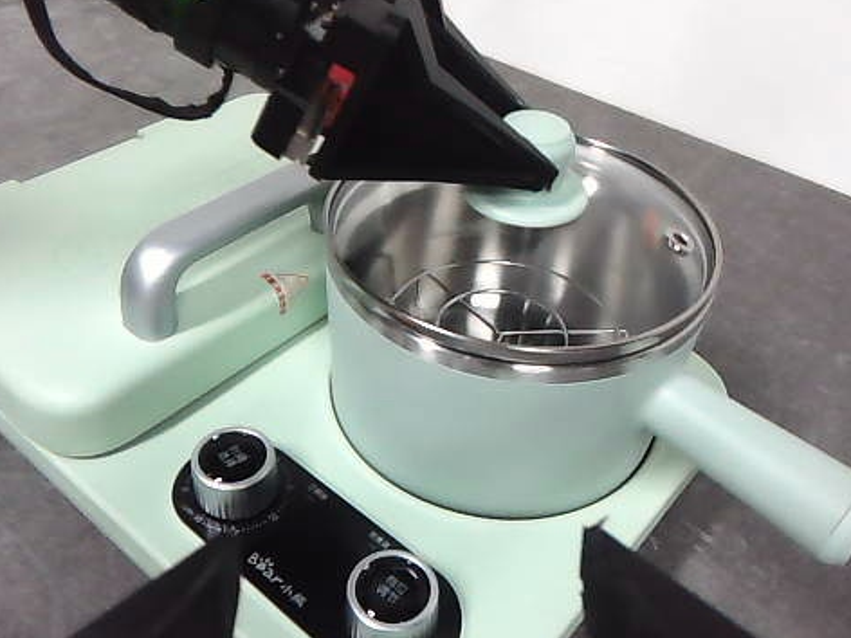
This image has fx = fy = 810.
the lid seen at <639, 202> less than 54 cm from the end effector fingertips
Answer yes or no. Yes
